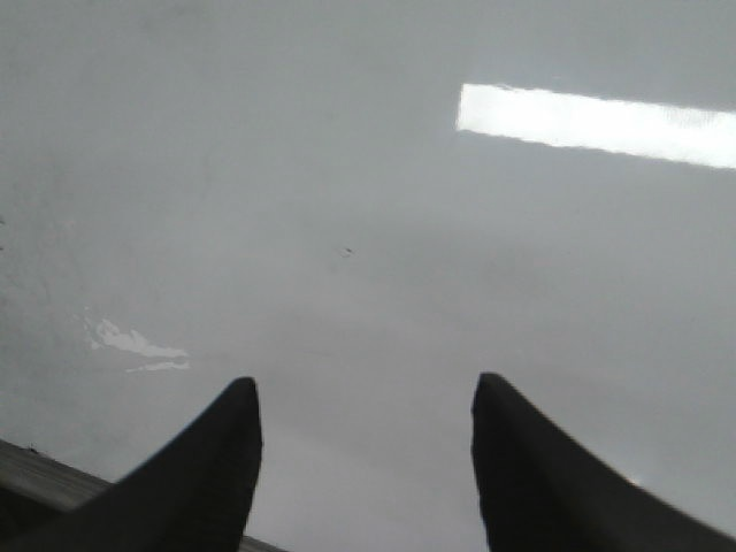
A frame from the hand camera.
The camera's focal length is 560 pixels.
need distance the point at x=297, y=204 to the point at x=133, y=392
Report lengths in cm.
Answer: 12.7 centimeters
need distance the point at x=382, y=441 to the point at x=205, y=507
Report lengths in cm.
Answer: 19.0 centimeters
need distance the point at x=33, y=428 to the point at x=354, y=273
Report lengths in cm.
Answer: 18.9 centimeters
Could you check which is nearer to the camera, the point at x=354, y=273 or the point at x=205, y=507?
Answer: the point at x=205, y=507
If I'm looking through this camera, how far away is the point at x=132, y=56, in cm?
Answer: 32.2 centimeters
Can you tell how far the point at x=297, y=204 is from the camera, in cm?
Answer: 28.7 centimeters
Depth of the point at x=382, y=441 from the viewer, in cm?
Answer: 25.9 centimeters
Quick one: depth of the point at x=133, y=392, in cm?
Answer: 28.9 centimeters
